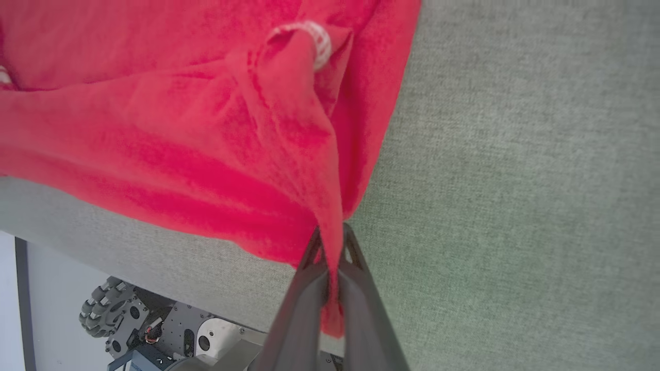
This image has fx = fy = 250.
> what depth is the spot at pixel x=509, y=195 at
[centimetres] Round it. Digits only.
10
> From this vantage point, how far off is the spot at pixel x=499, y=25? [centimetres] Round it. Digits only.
9
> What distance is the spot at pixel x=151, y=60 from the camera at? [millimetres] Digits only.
124
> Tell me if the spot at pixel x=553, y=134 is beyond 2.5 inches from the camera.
yes
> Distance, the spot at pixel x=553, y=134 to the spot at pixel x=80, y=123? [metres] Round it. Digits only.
0.23
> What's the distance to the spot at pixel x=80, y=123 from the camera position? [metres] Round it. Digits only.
0.14
